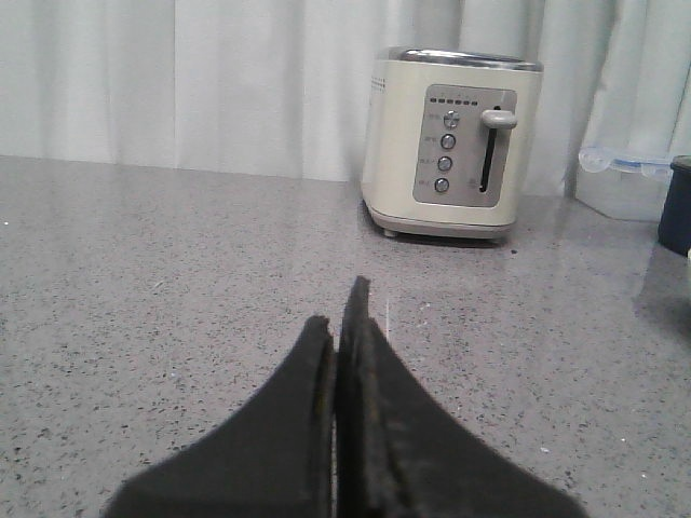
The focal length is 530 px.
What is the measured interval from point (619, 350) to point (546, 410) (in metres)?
0.102

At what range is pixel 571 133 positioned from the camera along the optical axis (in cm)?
75.3

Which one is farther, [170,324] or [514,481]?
[170,324]

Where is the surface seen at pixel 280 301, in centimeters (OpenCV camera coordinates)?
(-4.7, 4.8, 37.8)

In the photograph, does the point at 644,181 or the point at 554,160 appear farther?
the point at 554,160

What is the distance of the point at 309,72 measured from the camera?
725mm

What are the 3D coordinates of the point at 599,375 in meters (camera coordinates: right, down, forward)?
(0.151, 0.084, 0.319)

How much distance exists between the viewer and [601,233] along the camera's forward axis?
618 mm

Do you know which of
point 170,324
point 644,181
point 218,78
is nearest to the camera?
point 170,324

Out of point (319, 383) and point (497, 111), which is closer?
point (319, 383)

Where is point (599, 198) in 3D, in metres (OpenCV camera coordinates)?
(0.336, -0.049, 0.706)

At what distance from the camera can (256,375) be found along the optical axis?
0.950 ft

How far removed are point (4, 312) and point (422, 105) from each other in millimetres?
357

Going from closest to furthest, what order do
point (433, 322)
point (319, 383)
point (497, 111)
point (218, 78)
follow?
point (319, 383), point (433, 322), point (497, 111), point (218, 78)

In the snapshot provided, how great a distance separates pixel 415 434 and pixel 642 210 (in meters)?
0.707

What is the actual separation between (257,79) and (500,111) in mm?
379

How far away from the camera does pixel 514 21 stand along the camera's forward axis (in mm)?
712

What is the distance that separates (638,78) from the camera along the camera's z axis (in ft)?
2.399

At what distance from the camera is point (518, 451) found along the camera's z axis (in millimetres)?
249

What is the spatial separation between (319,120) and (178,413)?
551mm

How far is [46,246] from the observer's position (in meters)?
0.445

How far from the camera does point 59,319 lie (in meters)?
0.332

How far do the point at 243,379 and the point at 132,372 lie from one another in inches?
2.32
